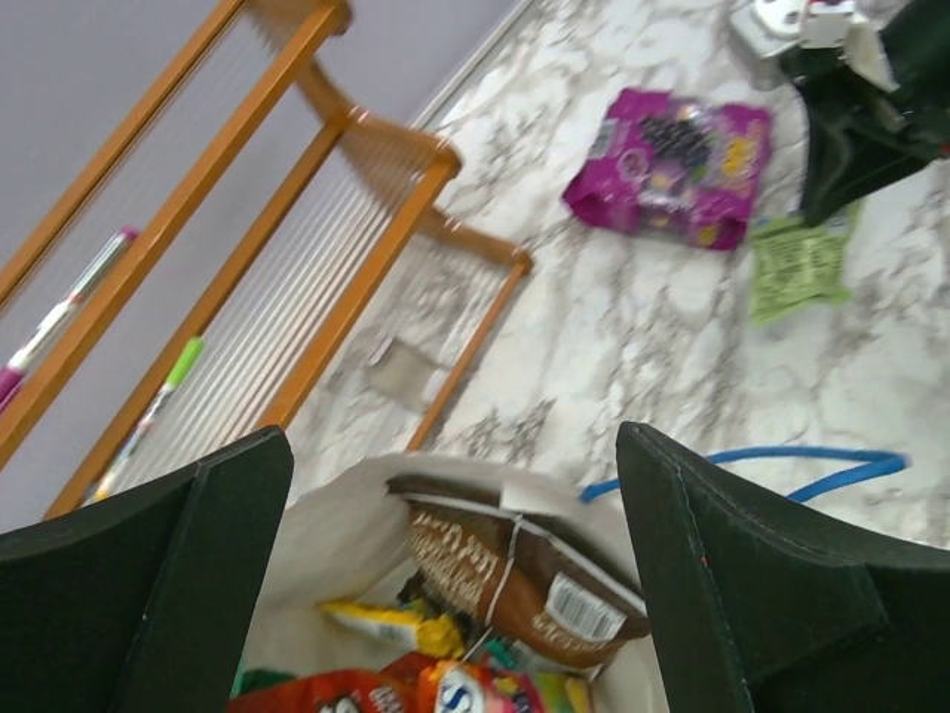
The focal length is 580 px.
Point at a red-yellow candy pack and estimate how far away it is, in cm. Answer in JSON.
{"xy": [354, 689], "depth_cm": 38.2}
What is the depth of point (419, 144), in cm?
47.1
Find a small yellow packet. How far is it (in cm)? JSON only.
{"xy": [434, 637], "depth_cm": 43.4}
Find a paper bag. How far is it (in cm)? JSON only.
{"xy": [342, 548], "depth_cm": 37.1}
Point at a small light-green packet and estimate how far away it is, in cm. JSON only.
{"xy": [796, 259], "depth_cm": 42.1}
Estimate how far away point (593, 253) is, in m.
0.59
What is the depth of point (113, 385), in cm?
46.7
